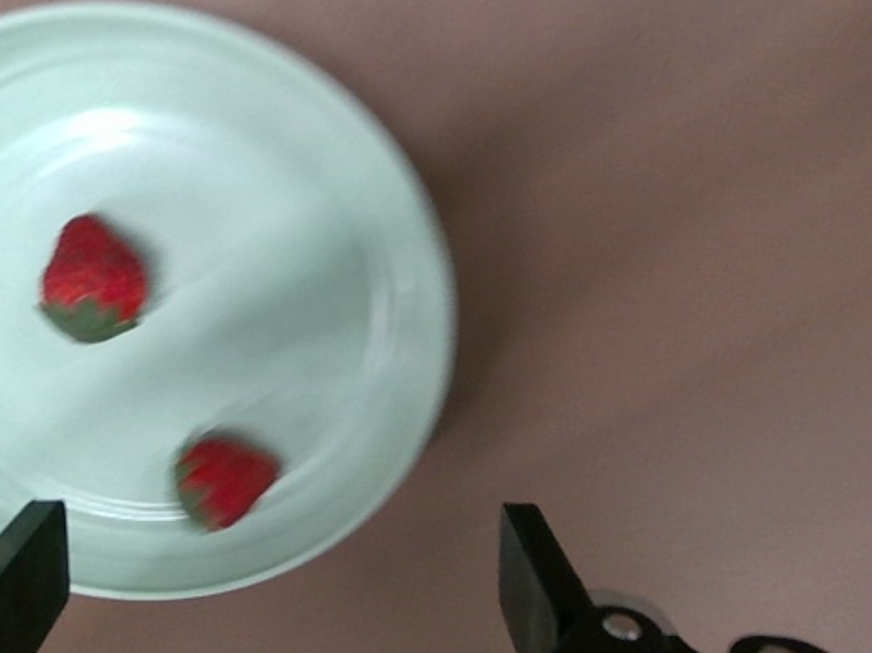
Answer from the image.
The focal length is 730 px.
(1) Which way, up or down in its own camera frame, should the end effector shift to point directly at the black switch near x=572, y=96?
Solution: Not visible.
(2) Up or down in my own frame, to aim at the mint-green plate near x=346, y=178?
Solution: Up.
